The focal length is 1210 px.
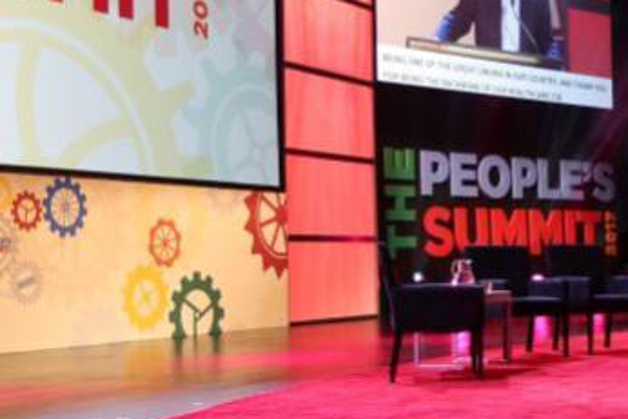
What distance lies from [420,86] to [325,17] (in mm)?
1518

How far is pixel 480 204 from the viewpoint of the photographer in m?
14.4

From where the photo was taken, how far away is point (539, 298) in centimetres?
794

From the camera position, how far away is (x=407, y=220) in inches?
538

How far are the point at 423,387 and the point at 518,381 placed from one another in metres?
0.54

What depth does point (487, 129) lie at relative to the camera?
14.5 m

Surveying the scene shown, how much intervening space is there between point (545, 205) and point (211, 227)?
19.4ft

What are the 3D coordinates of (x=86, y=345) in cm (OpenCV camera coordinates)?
(-175, 104, 959)

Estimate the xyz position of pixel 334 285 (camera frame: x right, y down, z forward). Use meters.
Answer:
(0.22, 0.78, 12.51)

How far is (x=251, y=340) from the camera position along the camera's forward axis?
1001cm

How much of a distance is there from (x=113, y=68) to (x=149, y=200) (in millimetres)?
1365

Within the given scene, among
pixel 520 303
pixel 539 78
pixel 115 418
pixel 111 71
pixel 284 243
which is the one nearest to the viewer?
pixel 115 418

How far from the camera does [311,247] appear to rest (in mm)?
12239

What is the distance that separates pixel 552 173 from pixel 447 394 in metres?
9.86

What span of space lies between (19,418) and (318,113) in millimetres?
7059

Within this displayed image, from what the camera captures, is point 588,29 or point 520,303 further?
point 588,29

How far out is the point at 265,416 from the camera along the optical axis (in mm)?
5223

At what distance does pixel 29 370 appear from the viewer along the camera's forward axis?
764cm

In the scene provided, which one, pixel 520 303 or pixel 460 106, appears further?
pixel 460 106

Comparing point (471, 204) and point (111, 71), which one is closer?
point (111, 71)

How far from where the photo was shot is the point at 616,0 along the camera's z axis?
16.3 m

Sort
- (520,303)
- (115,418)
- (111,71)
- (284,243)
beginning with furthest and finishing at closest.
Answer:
(284,243)
(111,71)
(520,303)
(115,418)

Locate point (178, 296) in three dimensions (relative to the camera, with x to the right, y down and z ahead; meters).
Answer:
(-1.15, 0.74, 10.54)
